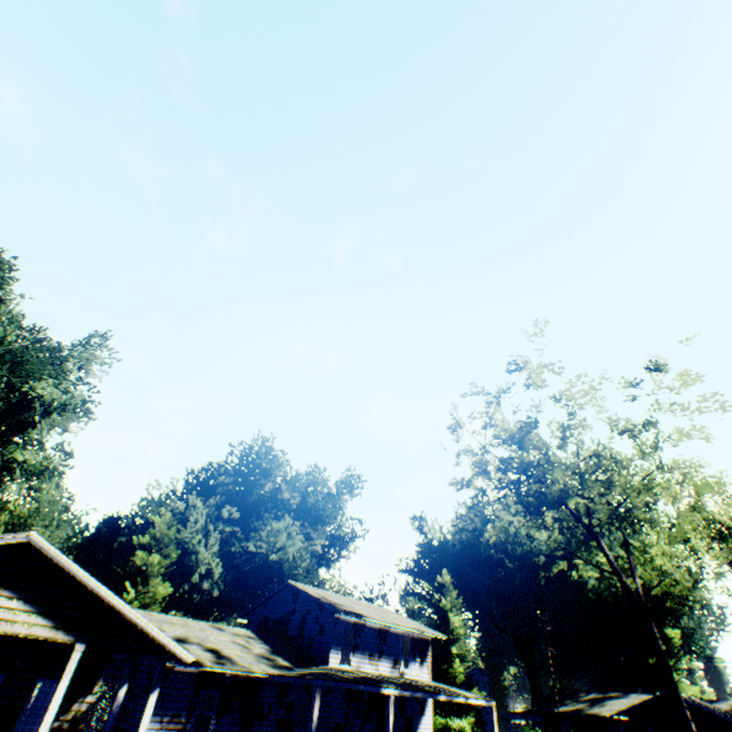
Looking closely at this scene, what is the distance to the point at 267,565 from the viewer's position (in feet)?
144

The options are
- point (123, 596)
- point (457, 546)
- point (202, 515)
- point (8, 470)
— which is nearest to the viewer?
point (123, 596)

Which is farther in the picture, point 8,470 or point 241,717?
point 8,470

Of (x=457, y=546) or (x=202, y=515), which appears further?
(x=457, y=546)

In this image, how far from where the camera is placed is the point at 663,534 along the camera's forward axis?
2349cm

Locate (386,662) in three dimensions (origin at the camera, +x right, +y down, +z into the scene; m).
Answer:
(1.44, 20.39, 27.09)

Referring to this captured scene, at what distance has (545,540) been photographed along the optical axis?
74192mm

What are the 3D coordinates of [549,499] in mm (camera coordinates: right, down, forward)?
(10576, 7754, 23003)

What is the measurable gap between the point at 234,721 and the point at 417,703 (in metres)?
14.4

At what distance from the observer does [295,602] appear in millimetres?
28767

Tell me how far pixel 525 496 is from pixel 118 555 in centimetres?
3989

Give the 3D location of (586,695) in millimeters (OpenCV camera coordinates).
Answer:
(26683, 39930, 47904)

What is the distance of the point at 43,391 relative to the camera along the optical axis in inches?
1394

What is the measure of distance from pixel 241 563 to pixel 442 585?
99.5ft

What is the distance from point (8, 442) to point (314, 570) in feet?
104

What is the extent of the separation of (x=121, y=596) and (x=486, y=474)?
30870 millimetres

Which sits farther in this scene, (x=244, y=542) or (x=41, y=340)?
(x=244, y=542)

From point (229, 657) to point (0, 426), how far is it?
104ft

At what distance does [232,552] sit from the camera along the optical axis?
4298cm

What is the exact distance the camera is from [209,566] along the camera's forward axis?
38.6 m

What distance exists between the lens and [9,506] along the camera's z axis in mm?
61062

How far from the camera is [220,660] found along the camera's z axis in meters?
19.5

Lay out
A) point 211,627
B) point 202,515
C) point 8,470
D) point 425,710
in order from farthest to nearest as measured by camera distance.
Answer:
point 202,515
point 8,470
point 425,710
point 211,627
